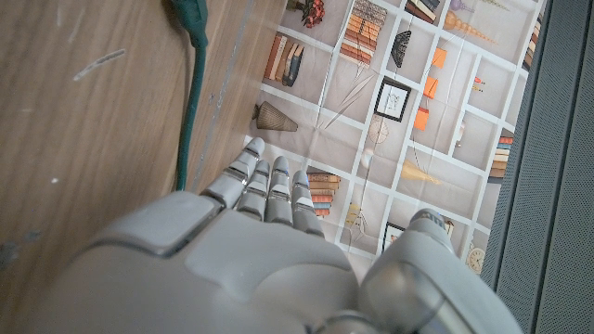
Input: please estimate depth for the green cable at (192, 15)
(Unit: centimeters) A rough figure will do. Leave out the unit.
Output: 17
